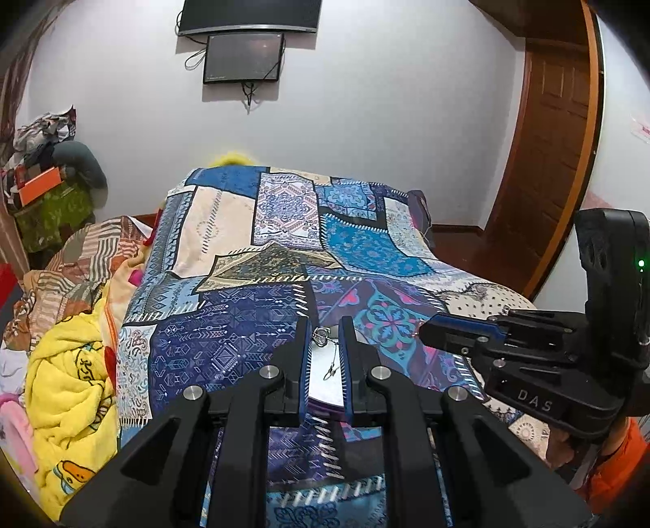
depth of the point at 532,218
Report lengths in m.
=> about 1.42 m
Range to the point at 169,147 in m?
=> about 1.09 m
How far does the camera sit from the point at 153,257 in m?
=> about 0.43 m
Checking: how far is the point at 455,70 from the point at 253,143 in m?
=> about 1.46 m
